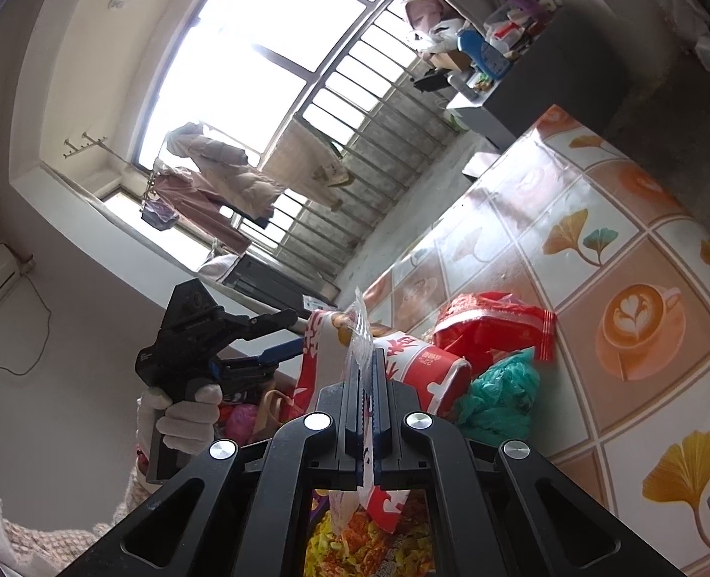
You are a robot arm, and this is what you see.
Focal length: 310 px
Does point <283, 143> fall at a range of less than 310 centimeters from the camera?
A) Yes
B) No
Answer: A)
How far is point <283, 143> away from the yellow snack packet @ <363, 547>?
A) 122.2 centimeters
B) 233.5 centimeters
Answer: B)
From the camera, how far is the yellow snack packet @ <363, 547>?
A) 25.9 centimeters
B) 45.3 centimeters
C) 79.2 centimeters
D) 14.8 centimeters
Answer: D)
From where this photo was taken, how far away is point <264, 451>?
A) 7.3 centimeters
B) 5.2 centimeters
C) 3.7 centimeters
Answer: A)
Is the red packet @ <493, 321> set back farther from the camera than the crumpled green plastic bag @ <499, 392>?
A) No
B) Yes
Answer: B)
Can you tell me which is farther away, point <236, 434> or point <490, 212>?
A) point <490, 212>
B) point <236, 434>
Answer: B)
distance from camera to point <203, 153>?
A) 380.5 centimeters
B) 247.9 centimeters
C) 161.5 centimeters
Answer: C)
